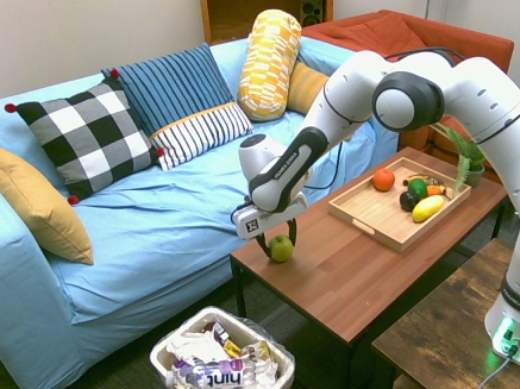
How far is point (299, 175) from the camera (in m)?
0.989
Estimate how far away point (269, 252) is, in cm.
128.9
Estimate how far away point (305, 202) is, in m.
1.263
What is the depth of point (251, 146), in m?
1.100
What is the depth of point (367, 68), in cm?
85.9
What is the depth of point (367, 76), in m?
0.860
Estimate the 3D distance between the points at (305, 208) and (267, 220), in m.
0.112
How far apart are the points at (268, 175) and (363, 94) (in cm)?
27.7
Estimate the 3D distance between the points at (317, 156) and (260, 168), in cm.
21.7
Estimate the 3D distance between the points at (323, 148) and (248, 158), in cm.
24.4
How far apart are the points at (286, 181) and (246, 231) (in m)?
0.266
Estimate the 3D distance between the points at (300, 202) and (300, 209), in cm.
2.2
